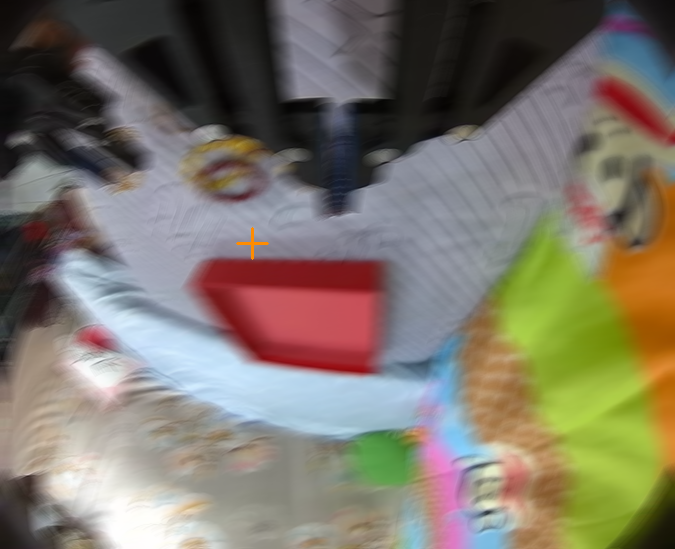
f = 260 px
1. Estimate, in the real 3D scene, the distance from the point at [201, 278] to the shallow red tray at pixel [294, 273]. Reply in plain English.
Best guess: 0.132 m.
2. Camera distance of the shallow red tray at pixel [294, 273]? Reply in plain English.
It's about 0.297 m away.
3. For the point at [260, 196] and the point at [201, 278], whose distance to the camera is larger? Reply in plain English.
Probably the point at [201, 278].
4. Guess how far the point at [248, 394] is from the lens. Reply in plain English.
0.754 m, roughly.
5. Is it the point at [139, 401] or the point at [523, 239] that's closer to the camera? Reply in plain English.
That would be the point at [523, 239].
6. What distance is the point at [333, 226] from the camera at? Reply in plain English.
Roughly 0.272 m.
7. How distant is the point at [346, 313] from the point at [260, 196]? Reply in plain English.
About 0.214 m.
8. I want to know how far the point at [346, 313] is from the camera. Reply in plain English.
Depth: 0.386 m.
